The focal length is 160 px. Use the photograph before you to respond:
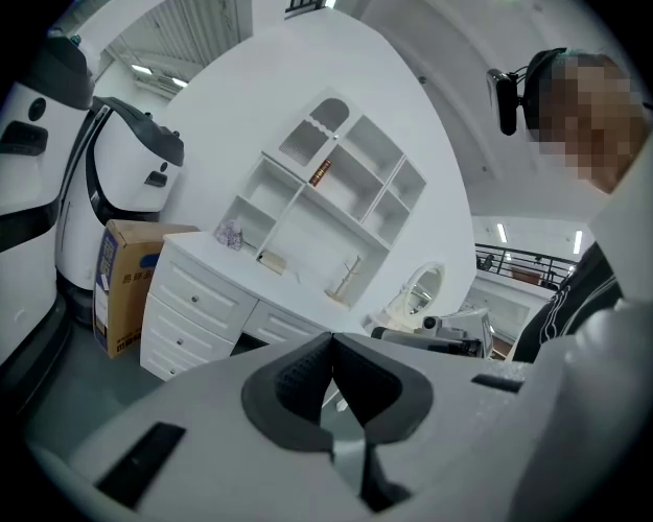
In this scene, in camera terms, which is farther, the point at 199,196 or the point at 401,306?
the point at 401,306

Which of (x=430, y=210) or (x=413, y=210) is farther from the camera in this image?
(x=430, y=210)

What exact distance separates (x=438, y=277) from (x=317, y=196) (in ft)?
5.12

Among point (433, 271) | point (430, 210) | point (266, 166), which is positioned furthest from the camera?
point (433, 271)

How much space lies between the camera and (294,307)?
0.58 m

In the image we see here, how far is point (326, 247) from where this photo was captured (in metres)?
1.13

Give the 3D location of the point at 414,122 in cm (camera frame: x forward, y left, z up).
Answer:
(107.8, -83.2, 131.2)

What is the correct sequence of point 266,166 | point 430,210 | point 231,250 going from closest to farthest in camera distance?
point 231,250, point 266,166, point 430,210

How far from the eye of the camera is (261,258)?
81.7 cm

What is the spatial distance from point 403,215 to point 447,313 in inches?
66.21

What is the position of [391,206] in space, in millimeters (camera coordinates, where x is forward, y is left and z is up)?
(1067, -473, 401)

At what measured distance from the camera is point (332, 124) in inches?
29.10

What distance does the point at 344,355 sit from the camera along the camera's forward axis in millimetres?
95

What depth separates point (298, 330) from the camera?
567 mm

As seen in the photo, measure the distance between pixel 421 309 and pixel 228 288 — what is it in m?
1.84

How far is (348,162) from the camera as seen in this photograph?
887 millimetres

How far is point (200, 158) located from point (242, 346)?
3.829ft

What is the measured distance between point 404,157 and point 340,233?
718 millimetres

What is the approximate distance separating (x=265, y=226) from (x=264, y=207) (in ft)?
0.41

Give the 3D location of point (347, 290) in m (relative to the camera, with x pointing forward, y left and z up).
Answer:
(1.149, -0.154, -0.221)

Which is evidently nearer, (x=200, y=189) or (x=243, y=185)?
(x=243, y=185)

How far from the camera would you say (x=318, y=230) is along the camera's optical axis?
1.09 m

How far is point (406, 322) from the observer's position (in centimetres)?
141.2
